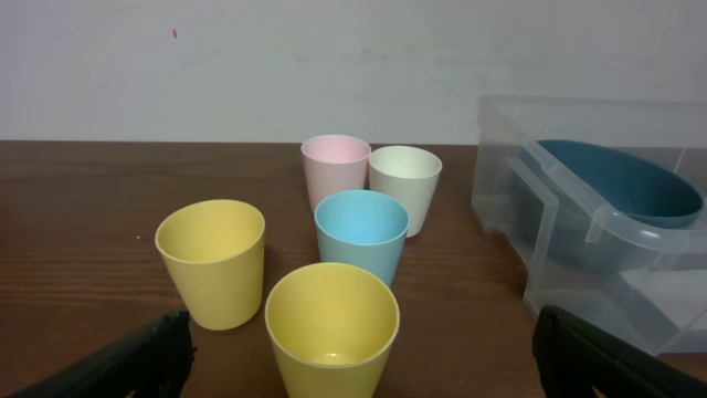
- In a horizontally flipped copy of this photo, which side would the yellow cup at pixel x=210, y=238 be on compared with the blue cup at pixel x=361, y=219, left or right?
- Right
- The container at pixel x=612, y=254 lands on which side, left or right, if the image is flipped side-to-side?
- Left
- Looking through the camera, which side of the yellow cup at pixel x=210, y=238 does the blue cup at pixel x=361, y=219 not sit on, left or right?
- Left
